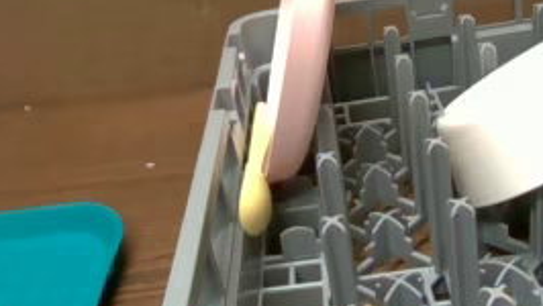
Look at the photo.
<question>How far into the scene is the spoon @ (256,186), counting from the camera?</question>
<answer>about 35.3 centimetres</answer>
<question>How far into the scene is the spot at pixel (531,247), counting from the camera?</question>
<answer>about 34.1 centimetres</answer>
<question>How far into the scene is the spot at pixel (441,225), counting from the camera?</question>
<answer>about 33.0 centimetres</answer>
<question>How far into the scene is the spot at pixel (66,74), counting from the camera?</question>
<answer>about 67.4 centimetres</answer>
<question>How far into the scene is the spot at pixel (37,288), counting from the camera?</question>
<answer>about 42.0 centimetres</answer>
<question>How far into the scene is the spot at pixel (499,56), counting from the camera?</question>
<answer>about 50.1 centimetres</answer>
